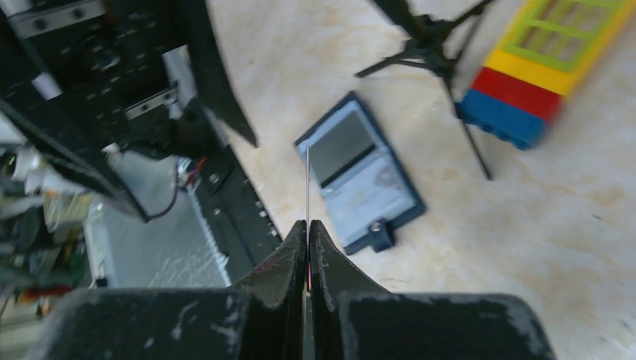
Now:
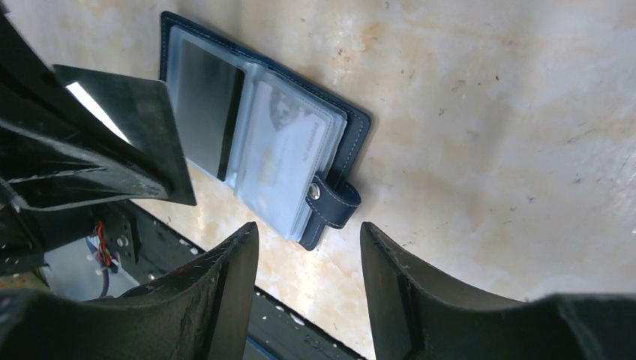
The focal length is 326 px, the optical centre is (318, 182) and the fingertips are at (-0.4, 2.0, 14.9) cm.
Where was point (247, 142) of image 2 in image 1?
[352, 180]
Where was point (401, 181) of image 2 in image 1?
[421, 248]
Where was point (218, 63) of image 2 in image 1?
[364, 134]
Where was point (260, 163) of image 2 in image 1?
[353, 194]
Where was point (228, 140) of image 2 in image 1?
[341, 171]
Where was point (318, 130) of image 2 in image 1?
[397, 200]
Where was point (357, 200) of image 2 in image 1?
[392, 243]
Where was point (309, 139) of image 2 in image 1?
[389, 201]
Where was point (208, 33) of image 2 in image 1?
[370, 115]
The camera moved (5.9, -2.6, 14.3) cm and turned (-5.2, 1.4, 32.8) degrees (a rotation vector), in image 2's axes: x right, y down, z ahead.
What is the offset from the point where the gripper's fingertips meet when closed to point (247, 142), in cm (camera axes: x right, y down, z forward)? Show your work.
Same point in image 1: (352, 180)
Lens distortion: small
With the camera's turn undone = (352, 180) rotated by (5.2, -1.4, -32.8) degrees = (330, 136)
Disparity in x = 330 - 247 = 83 px
Pixels from centre = 330 - 318 = 12 px
Depth = (focal length · move right - pixels from centre · move ahead) / disparity = (326 · 5.9 - 12 · 14.3) / 83 = (1923.4 - 171.6) / 83 = 1751.8 / 83 = 21.1 cm
Right of the camera = (x - centre x) · depth / focal length = (247 - 318) · 21.1 / 326 = -4.6 cm
Down from the camera = (y - centre y) · depth / focal length = (142 - 182) · 21.1 / 326 = -2.6 cm
Offset = (right, down, depth) - fingertips = (-4.6, -2.6, 21.1) - (-0.4, 2.0, 14.9) = (-4.2, -4.6, 6.2) cm
Would closing now pinch that exact spot? no
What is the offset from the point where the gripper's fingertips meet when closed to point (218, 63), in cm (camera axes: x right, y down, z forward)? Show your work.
Same point in image 1: (364, 134)
Lens distortion: small
With the camera's turn undone = (364, 134) rotated by (5.2, -1.4, -32.8) degrees = (315, 89)
Disparity in x = 315 - 218 = 97 px
Pixels from centre = 315 - 318 = -3 px
Depth = (focal length · move right - pixels from centre · move ahead) / disparity = (326 · 5.9 - (-3) · 14.3) / 97 = (1923.4 - (-42.9)) / 97 = 1966.3 / 97 = 20.3 cm
Right of the camera = (x - centre x) · depth / focal length = (218 - 318) · 20.3 / 326 = -6.2 cm
Down from the camera = (y - centre y) · depth / focal length = (63 - 182) · 20.3 / 326 = -7.4 cm
Offset = (right, down, depth) - fingertips = (-6.2, -7.4, 20.3) - (-0.4, 2.0, 14.9) = (-5.8, -9.4, 5.4) cm
Would closing now pinch that exact spot? no
